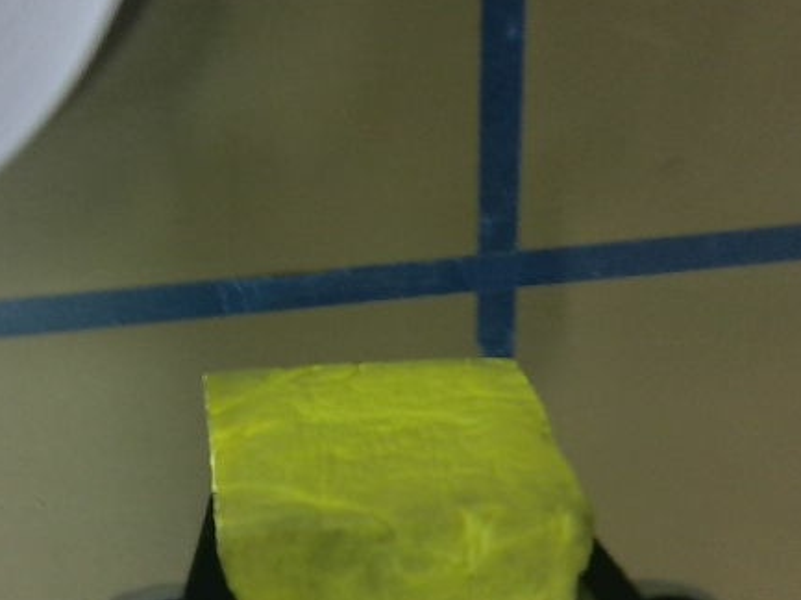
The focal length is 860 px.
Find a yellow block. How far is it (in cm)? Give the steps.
Location: (402, 513)
Opposite edges: (217, 516), (589, 516)
Size in the image = 589 - 217 = 372 px
True size ≈ 5.5 cm
Depth = focal length * true size / size in the image = 860 * 5.5 / 372 = 12.7 cm
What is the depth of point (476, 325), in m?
0.211
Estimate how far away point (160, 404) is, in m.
0.212
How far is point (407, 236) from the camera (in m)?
0.202
